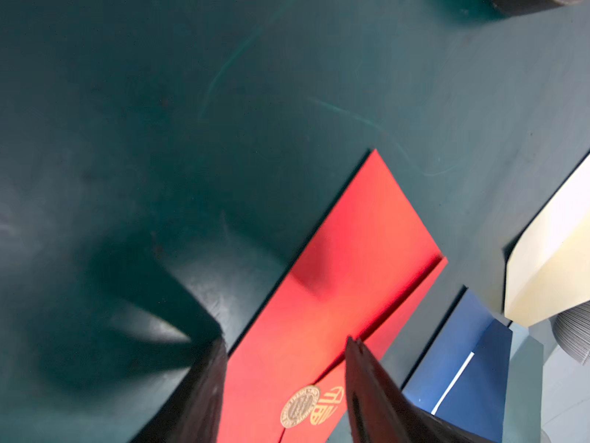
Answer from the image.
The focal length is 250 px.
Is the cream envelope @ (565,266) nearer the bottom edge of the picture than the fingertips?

no

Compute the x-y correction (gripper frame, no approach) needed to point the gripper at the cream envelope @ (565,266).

321 mm to the right and 93 mm down

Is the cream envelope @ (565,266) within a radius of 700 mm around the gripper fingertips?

yes

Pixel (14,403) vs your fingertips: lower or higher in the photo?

lower

